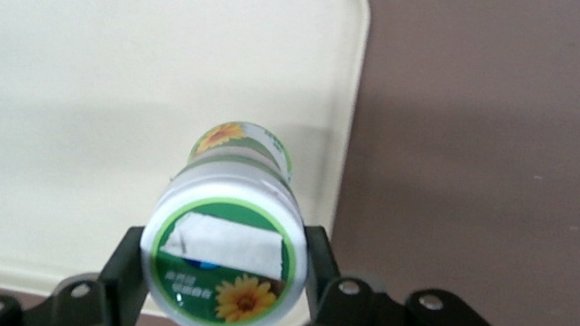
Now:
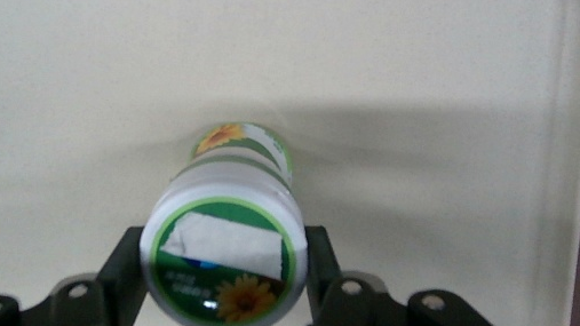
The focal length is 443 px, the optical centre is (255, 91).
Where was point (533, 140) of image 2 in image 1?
[320, 109]
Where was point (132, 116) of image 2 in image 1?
[41, 58]
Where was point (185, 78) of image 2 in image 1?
[79, 36]
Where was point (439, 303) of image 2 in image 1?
on the gripper
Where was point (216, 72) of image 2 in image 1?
[101, 35]
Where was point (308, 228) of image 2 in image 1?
on the gripper
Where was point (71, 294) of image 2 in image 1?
on the gripper
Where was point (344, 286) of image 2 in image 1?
on the gripper
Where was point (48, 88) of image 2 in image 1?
out of view
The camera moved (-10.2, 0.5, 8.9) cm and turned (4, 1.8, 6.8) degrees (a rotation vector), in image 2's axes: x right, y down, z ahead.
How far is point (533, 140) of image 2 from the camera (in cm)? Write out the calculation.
Match in image 1: (320, 109)
Lens distortion: small
Without the rotation = (320, 109) rotated by (-4, -1.8, -6.8) degrees = (310, 133)
Disparity in x = 310 - 533 = -223 px
Pixels from centre = 310 - 255 = 55 px
Depth = (focal length × move right - pixels from centre × move ahead) / disparity = (443 × (-10.2) - 55 × 8.9) / (-223) = (-4518.6 - 489.5) / (-223) = -5008.1 / (-223) = 22.5 cm
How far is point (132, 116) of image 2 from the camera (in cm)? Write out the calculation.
Match in image 1: (41, 58)
Lens distortion: small
Without the rotation = (41, 58) rotated by (-4, -1.8, -6.8) degrees = (23, 115)
Disparity in x = 23 - 132 = -109 px
Pixels from centre = 23 - 255 = -232 px
Depth = (focal length × move right - pixels from centre × move ahead) / disparity = (443 × (-10.2) - (-232) × 8.9) / (-109) = (-4518.6 - (-2064.8)) / (-109) = -2453.8 / (-109) = 22.5 cm
